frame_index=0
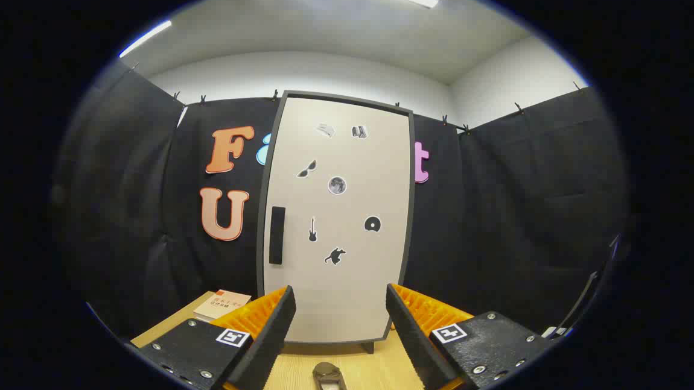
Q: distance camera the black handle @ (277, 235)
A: 397 mm
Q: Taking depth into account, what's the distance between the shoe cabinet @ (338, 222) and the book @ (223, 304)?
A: 595 mm
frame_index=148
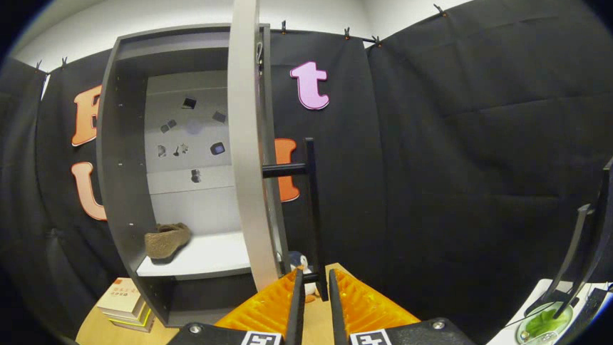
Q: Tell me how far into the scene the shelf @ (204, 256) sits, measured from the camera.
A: 472 mm
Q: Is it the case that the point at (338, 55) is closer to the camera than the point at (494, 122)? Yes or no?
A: no
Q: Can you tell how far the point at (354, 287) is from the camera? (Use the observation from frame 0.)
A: 441 mm
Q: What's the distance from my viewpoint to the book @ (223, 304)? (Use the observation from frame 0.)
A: 521 mm
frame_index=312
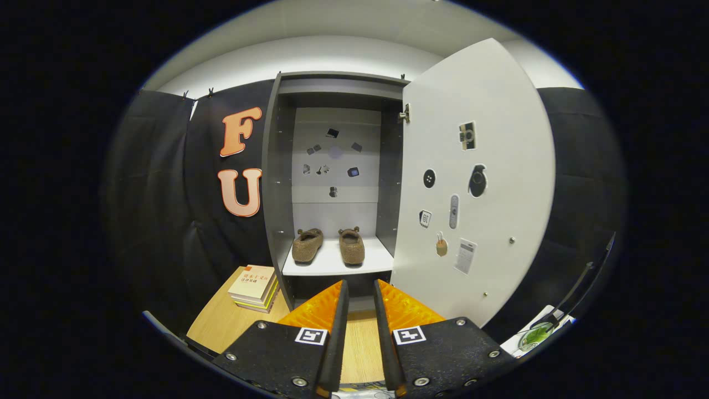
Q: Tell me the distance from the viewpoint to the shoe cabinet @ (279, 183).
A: 508 mm
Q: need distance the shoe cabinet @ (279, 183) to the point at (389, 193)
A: 363 mm
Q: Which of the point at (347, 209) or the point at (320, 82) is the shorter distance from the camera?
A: the point at (320, 82)
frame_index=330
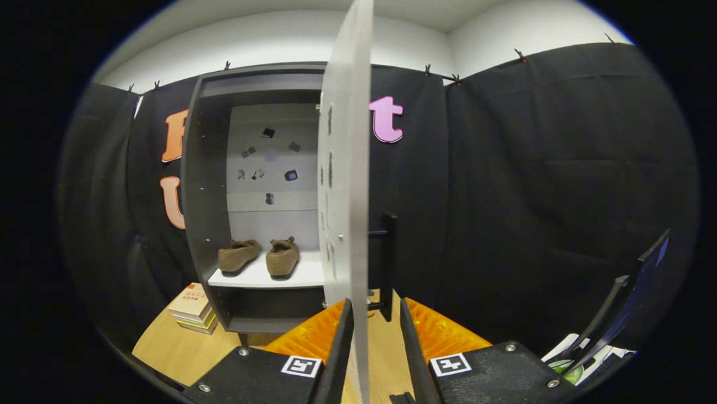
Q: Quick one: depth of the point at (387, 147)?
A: 975 mm
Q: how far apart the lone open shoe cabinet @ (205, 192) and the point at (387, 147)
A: 763 mm
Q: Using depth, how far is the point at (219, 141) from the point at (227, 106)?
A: 154 mm
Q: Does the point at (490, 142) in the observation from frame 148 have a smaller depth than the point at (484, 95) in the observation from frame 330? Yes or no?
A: yes
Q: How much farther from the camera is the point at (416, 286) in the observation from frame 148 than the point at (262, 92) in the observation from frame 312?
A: 264 mm
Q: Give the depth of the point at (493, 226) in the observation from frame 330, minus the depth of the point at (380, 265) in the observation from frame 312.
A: 333 mm
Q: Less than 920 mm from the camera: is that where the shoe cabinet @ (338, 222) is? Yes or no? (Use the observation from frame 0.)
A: yes
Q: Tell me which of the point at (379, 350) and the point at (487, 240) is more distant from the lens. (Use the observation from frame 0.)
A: the point at (487, 240)
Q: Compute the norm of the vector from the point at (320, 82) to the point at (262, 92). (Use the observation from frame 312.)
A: 646 mm
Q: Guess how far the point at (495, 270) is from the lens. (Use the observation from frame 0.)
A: 724 mm
